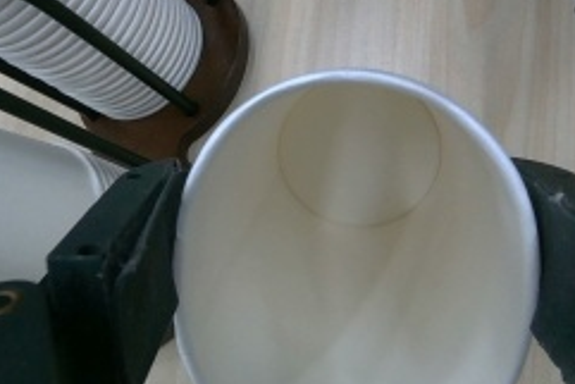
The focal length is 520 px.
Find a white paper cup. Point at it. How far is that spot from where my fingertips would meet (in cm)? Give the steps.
Where the fingertips would meet: pixel (345, 190), depth ≈ 11.4 cm
White paper cup: pixel (359, 268), depth ≈ 14.8 cm
Forward = object depth − fingertip depth = 14.8 − 11.4 = 3.4 cm
Right of the fingertips ≈ 0.7 cm
Down from the fingertips ≈ 2.5 cm
Distance = √(forward² + right² + down²) = √(3.4² + 0.7² + 2.5²) = 4.3 cm
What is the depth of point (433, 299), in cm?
11.6
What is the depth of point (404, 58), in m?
0.238
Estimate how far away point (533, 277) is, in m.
0.081
